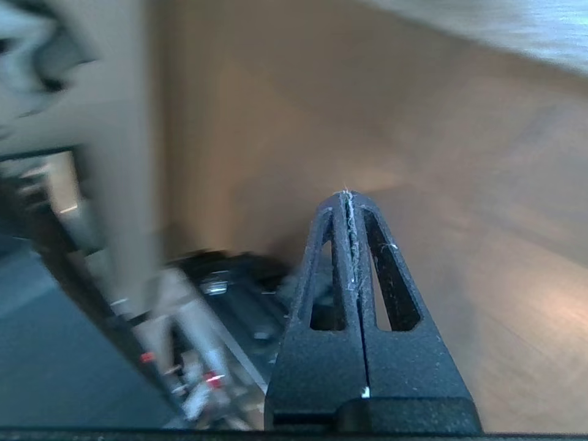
In camera coordinates, pixel (266, 171) has a depth of 71.2 centimetres.
From the lens, pixel (482, 108) is about 39.6 centimetres away.
Seen from the camera, pixel (166, 58) lies at a depth of 86.7 centimetres.
By my estimate, pixel (224, 320) is 49.7 centimetres from the camera.
